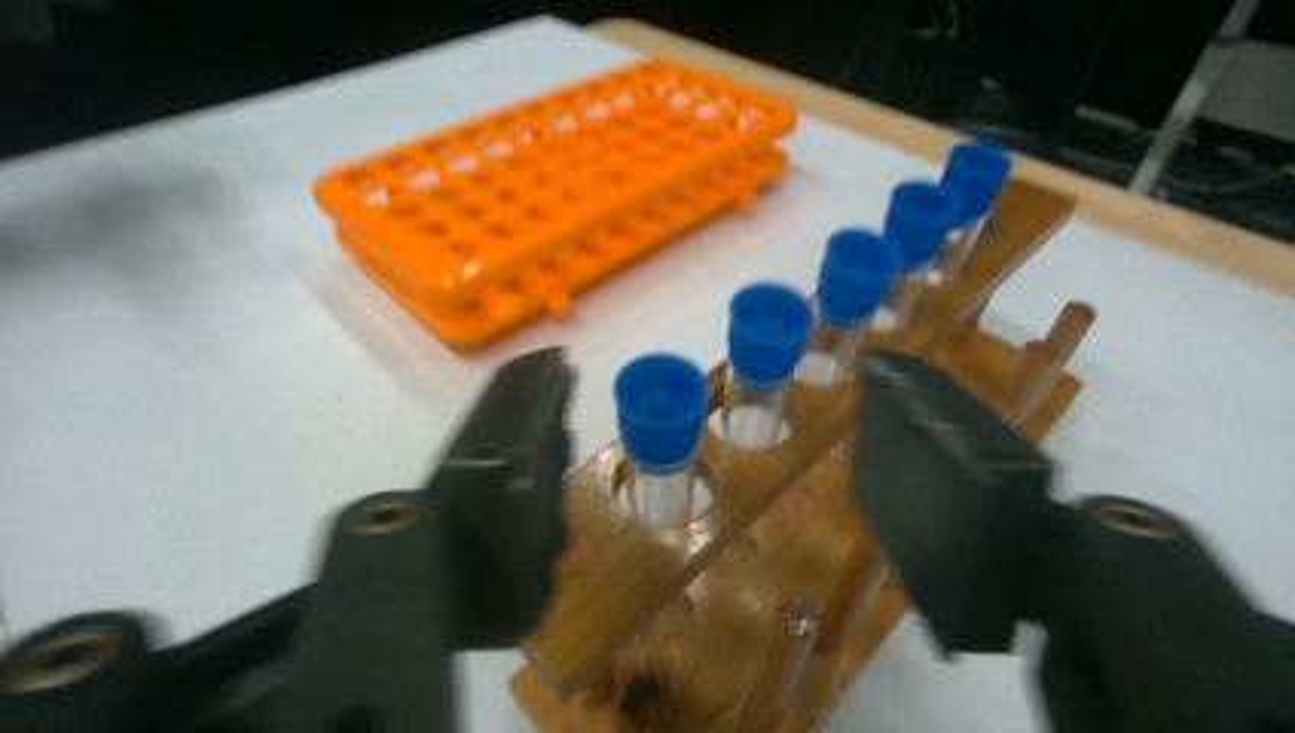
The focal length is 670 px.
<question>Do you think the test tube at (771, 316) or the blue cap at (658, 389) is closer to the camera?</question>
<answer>blue cap</answer>
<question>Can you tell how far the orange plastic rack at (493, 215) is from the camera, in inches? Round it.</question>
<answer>12</answer>
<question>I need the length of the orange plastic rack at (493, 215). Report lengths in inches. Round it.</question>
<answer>10</answer>
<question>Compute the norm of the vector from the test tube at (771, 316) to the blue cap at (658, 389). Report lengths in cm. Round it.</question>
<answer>4</answer>
